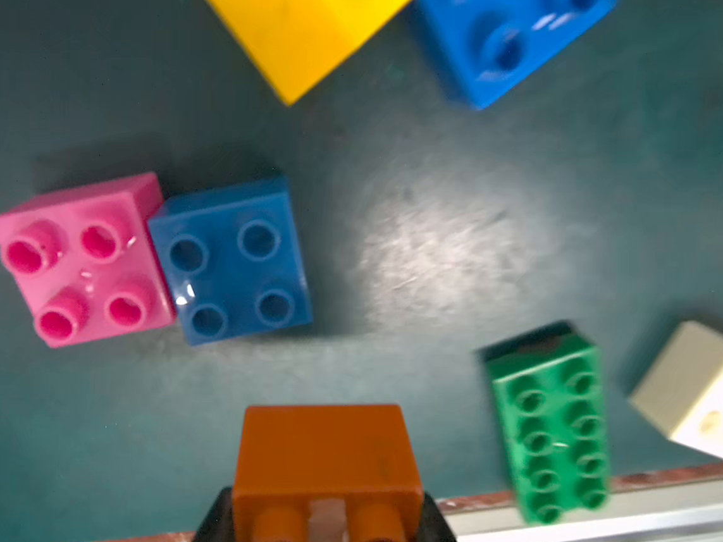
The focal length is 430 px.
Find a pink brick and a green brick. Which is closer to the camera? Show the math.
Pink brick: at (78, 254), depth ≈ 9.6 cm
Green brick: at (546, 381), depth ≈ 13.2 cm
Depths: 9.6 < 13.2
Closer to the camera: pink brick
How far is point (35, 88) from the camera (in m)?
0.099
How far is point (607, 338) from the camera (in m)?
0.137
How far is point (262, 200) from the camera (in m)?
0.095
